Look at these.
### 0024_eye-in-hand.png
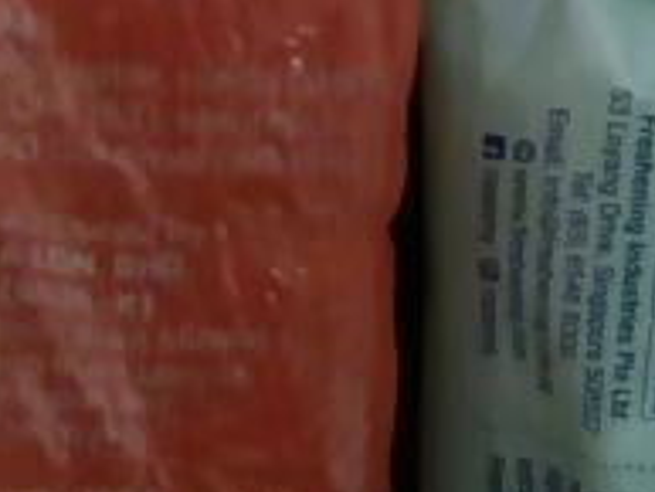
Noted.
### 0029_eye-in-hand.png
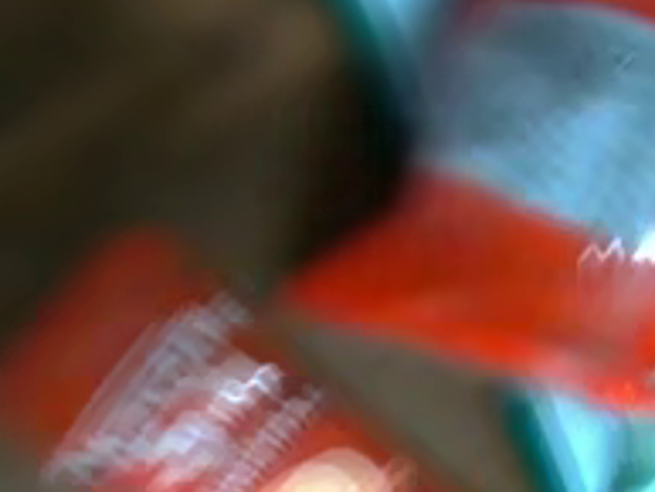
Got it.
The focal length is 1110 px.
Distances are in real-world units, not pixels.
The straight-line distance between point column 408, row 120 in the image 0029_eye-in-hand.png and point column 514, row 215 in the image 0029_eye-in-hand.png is 39 mm.
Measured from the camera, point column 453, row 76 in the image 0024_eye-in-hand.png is 72 mm away.
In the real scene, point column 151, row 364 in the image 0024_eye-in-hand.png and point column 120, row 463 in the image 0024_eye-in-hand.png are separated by 6 mm, point to point.
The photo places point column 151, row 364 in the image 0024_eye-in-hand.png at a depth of 63 mm.
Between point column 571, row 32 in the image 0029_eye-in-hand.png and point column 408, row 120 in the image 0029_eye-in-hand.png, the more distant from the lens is point column 408, row 120 in the image 0029_eye-in-hand.png.
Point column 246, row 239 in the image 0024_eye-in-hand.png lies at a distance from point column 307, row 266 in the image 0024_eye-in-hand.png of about 4 mm.
